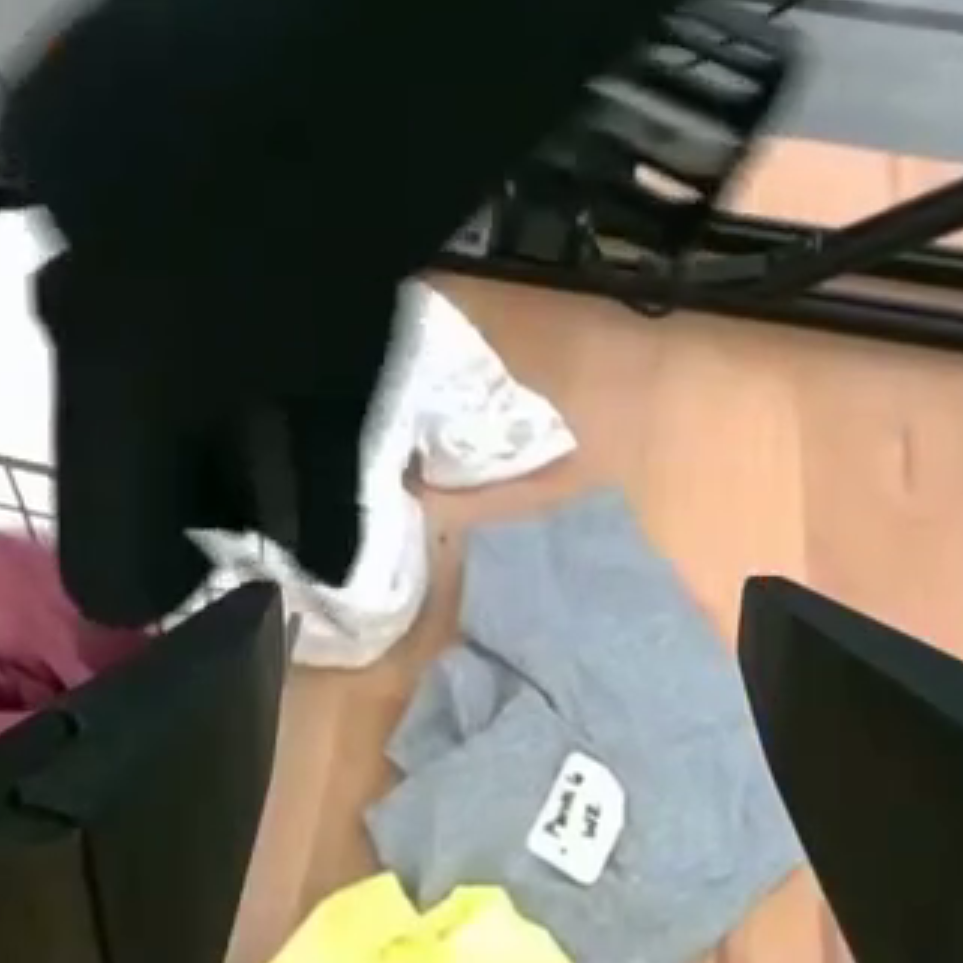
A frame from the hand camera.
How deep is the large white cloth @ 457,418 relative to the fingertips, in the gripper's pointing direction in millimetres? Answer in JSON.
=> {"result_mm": 428}
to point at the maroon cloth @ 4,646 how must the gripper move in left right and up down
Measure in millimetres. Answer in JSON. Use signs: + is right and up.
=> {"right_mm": -182, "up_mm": -163}
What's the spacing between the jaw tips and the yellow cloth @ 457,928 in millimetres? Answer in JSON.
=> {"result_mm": 356}
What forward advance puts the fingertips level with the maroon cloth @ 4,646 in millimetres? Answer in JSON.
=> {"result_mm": 253}
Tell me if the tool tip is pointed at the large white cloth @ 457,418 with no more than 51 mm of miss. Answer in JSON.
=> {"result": false}
